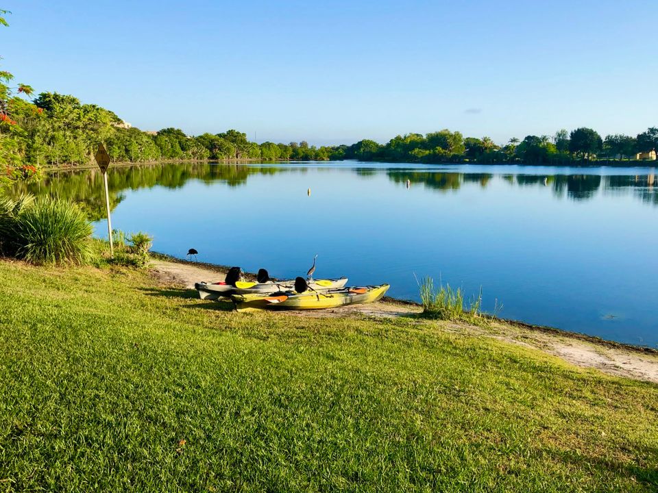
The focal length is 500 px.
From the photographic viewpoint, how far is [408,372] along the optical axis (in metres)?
7.04

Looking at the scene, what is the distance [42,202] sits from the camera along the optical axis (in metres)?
14.4

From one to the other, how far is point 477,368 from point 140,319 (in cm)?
584

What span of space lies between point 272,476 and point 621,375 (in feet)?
26.0

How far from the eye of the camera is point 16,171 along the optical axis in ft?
49.8

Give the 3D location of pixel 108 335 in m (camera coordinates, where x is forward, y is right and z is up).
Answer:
(7.34, -3.25, -1.31)

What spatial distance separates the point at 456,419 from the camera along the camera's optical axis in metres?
5.47

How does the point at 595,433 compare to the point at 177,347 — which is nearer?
the point at 595,433

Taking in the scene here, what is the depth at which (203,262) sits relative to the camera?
22891 mm

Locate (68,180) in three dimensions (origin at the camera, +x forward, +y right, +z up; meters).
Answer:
(58.28, -30.50, 7.75)

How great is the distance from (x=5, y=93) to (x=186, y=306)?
983 cm

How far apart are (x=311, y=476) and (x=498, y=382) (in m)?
3.92

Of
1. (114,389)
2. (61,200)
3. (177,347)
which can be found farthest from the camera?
(61,200)

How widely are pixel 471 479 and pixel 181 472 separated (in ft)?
8.03

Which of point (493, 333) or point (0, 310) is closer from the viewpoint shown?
point (0, 310)

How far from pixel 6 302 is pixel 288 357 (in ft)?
16.5

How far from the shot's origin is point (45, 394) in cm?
509

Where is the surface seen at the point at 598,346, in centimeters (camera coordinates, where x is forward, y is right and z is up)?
(1245, 674, -250)

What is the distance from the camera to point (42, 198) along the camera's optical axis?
14.7 m

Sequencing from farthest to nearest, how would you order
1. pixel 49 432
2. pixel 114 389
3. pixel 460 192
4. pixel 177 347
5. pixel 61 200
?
pixel 460 192 > pixel 61 200 > pixel 177 347 > pixel 114 389 > pixel 49 432

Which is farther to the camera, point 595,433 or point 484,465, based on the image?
point 595,433

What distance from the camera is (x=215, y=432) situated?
4.70m

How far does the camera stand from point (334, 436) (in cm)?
478
